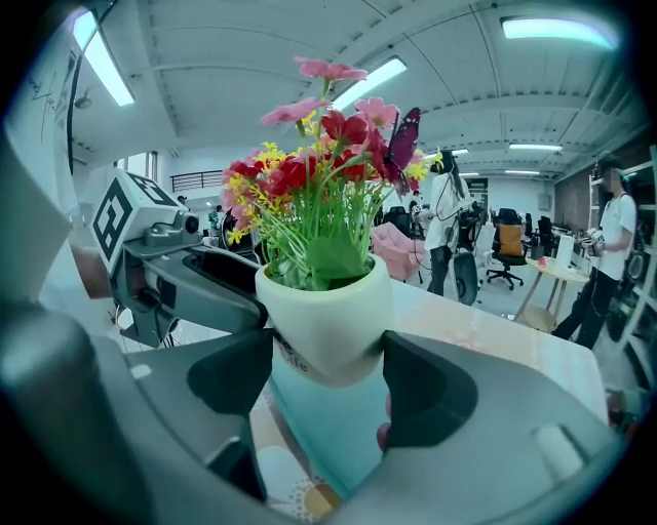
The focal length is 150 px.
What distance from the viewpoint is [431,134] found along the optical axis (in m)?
2.740

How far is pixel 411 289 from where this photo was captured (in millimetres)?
473

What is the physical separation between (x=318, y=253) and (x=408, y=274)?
1.981 m

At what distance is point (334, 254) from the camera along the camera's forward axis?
0.078 metres

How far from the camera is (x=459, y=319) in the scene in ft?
0.989

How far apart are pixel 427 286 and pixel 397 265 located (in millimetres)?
727

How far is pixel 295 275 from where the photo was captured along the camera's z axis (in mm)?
83

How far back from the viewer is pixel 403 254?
66.81 inches

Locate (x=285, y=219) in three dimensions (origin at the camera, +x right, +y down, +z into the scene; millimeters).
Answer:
(-24, -20, 82)

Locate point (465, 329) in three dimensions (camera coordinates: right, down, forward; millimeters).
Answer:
(306, 165, 265)

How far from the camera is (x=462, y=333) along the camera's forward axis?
258 mm

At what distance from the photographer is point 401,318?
348 millimetres

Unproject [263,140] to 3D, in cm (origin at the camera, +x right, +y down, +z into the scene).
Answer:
(-152.4, -266.3, 291.8)

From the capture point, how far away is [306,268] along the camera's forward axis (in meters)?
0.081

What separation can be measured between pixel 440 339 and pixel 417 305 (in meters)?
0.137

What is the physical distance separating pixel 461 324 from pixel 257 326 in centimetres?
42.1
